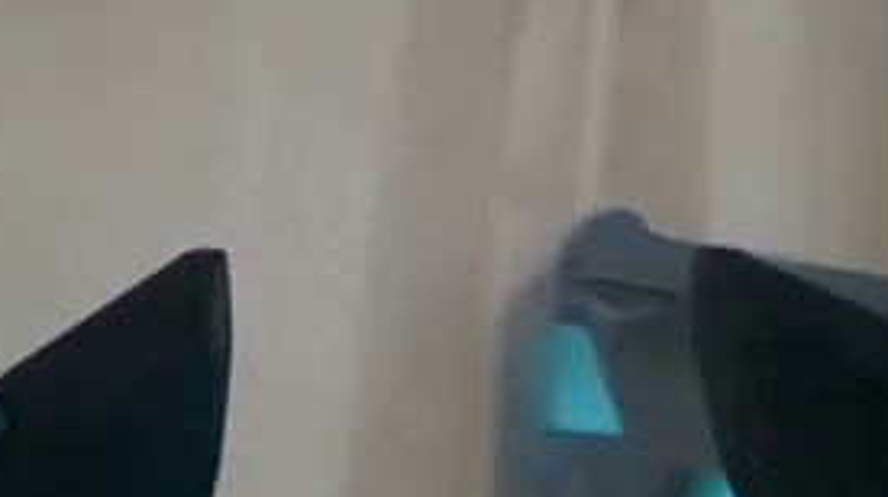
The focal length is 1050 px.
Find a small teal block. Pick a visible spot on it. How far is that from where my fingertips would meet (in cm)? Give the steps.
Where the fingertips would meet: pixel (459, 308), depth: about 10.9 cm
Small teal block: pixel (582, 411), depth: about 37.5 cm
Ahead = object depth - fingertip depth = 37.5 - 10.9 = 26.6 cm
Right of the fingertips: about 7.0 cm
Down from the fingertips: about 8.2 cm
Total distance = sqrt(ahead^2 + right^2 + down^2) = sqrt(26.6^2 + 7.0^2 + 8.2^2) = 28.7 cm
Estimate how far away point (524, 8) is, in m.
0.465
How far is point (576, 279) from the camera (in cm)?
40.0
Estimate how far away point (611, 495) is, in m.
0.408
